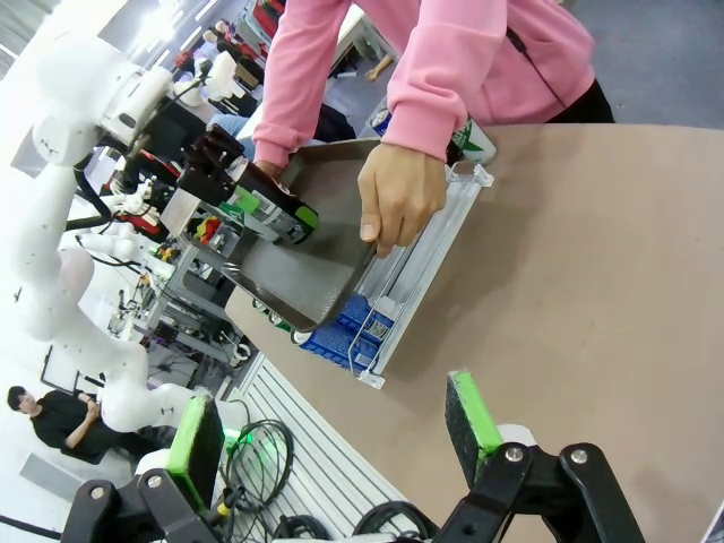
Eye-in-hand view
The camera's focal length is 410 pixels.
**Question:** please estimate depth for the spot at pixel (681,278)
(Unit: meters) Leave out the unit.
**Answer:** 0.334

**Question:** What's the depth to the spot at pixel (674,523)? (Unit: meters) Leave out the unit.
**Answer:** 0.244

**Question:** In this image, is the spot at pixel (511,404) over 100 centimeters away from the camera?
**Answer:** No.

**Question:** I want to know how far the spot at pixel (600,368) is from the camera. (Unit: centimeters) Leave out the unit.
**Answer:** 37.6

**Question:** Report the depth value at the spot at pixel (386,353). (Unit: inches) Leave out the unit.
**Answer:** 22.7

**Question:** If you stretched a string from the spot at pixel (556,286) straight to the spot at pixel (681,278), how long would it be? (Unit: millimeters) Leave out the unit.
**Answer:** 157

